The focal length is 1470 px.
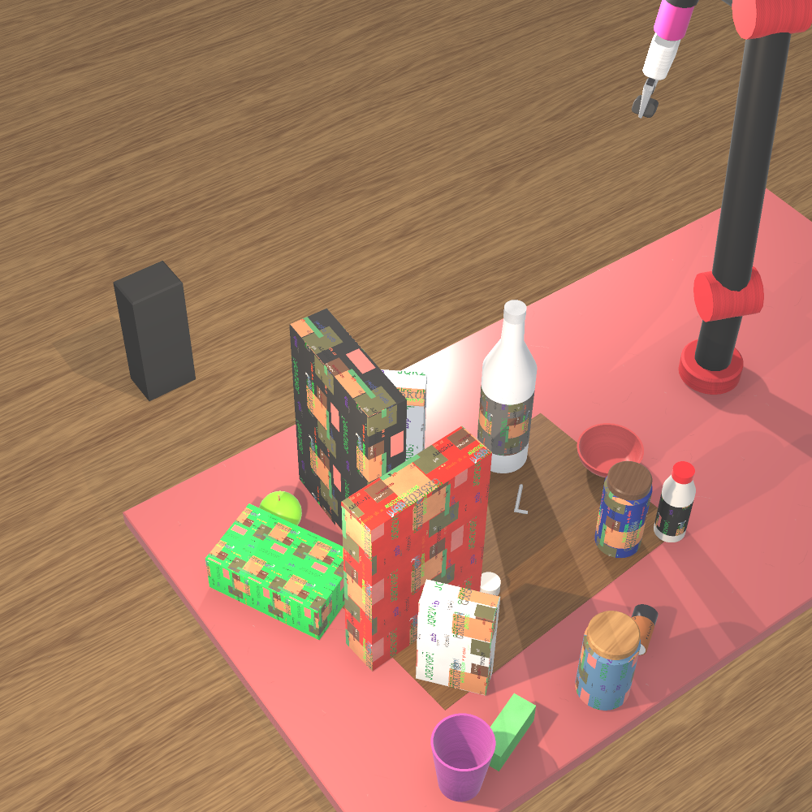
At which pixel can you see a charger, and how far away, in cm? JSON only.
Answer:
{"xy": [648, 109], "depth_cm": 234.1}

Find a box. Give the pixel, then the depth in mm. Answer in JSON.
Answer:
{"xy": [279, 571], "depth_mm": 1946}

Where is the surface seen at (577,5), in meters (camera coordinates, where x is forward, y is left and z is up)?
(4.568, -0.535, 1.249)

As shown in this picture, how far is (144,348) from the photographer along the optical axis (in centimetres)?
330.1

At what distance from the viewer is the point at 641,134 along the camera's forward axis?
13.562 ft

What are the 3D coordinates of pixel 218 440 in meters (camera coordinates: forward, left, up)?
(3.350, 0.428, -0.079)

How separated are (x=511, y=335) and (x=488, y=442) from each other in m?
0.20

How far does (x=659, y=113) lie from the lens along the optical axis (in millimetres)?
4201

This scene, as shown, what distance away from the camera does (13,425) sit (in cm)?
337.3

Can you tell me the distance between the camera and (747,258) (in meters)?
2.10

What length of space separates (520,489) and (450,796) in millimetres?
500

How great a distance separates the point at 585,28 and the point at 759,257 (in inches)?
86.75

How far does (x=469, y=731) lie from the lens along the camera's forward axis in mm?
1788

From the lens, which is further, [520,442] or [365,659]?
[520,442]

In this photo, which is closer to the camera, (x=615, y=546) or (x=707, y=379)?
(x=615, y=546)

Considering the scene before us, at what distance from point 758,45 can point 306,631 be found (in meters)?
0.96

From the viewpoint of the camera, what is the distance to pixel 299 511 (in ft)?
6.73

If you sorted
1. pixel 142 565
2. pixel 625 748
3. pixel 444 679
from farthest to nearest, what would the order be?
pixel 142 565 → pixel 625 748 → pixel 444 679

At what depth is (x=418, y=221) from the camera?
3871mm
